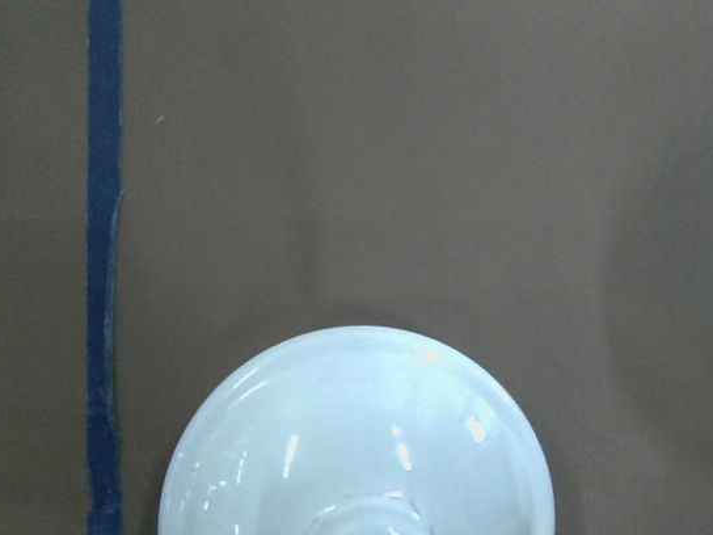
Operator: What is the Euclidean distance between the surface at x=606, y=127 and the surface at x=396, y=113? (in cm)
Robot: 6.4cm.
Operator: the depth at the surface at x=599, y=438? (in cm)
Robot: 18.2cm.
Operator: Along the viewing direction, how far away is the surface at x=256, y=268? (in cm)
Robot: 17.8cm.
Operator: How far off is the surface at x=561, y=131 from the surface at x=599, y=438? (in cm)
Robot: 9.4cm.
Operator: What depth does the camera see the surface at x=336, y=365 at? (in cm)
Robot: 16.9cm.
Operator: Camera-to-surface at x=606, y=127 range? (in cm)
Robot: 18.6cm.
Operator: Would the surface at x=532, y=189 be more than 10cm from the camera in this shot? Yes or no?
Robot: Yes.
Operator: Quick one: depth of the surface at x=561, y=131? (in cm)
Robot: 18.5cm.
